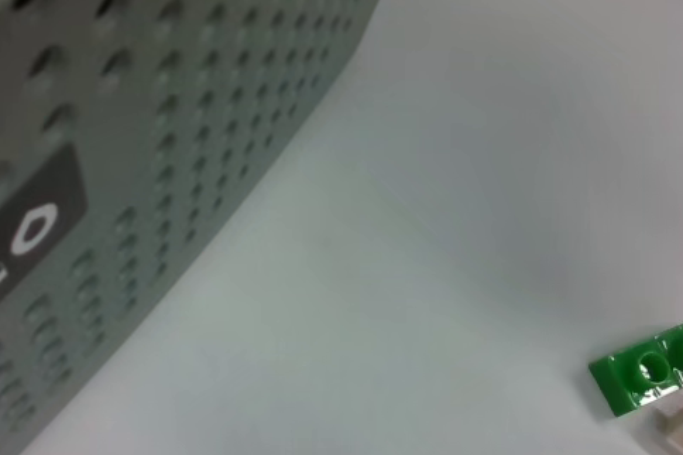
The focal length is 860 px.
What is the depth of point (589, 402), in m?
0.224
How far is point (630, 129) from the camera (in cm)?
25.4
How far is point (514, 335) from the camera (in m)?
0.227
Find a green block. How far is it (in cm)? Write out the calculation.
Location: (679, 358)
Endpoints: (646, 341), (668, 393)
Size in the image = sqrt((668 - 646)**2 + (393 - 341)**2) = 56 px
Actual size ~ 1.4 cm
Distance = focal length * actual size / size in the image = 860 * 1.4 / 56 = 21.5 cm
